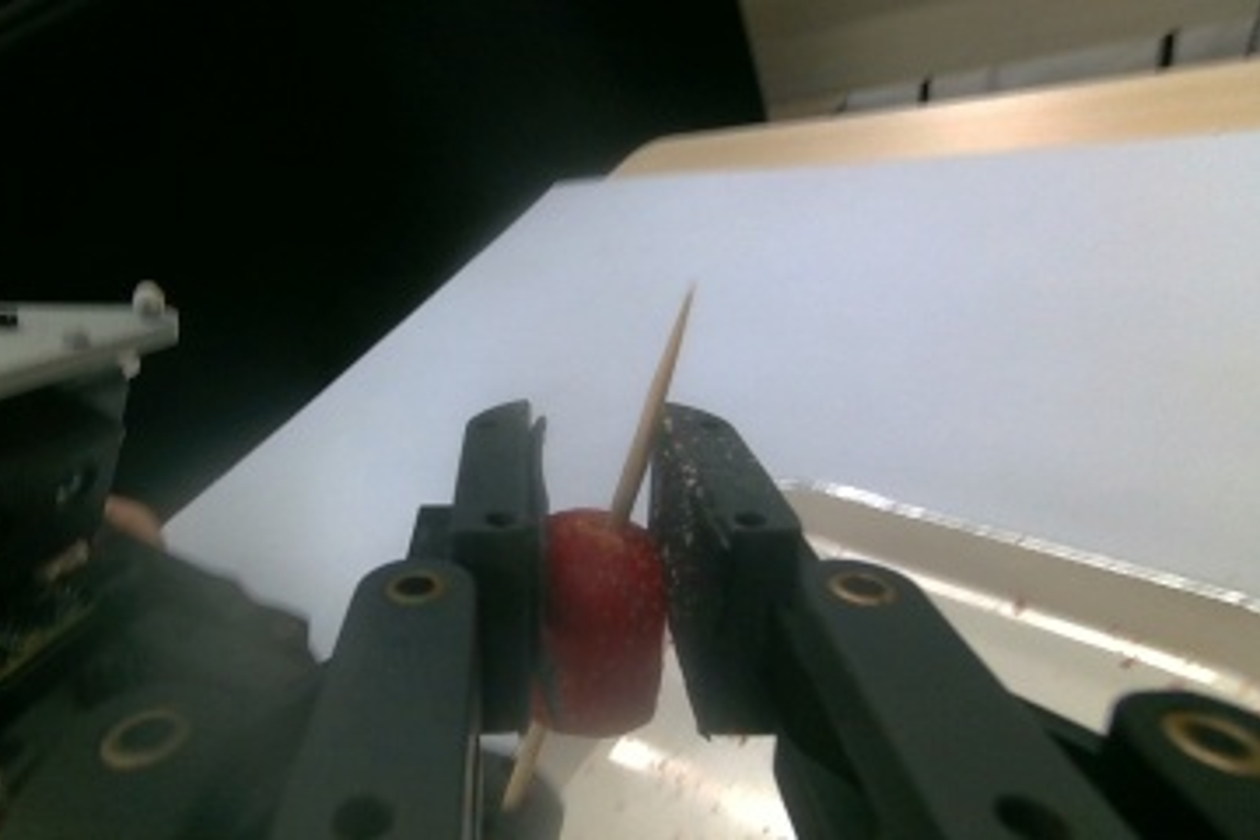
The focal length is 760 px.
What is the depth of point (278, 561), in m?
0.373
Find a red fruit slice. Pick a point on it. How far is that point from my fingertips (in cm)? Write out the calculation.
Where the fingertips would meet: at (584, 463), depth ~ 11.2 cm
Red fruit slice: at (600, 673), depth ~ 8.8 cm
Forward = object depth - fingertip depth = 8.8 - 11.2 = -2.4 cm
Right of the fingertips ~ 0.0 cm
Down from the fingertips ~ 2.3 cm
Distance = sqrt(forward**2 + right**2 + down**2) = sqrt((-2.4)**2 + 0.0**2 + 2.3**2) = 3.3 cm
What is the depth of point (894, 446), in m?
0.250
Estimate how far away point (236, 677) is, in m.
0.140
